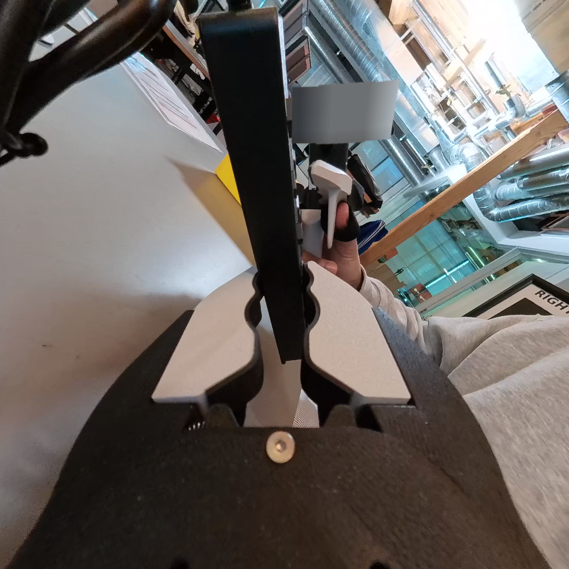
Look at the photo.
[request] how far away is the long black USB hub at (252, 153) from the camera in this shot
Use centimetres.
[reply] 7.9 centimetres
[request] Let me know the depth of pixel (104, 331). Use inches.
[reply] 5.3 inches
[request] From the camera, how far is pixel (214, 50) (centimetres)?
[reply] 6.3 centimetres
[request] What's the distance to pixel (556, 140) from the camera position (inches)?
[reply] 94.3 inches
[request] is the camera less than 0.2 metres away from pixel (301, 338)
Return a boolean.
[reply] true
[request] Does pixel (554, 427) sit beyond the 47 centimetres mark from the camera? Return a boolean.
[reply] false
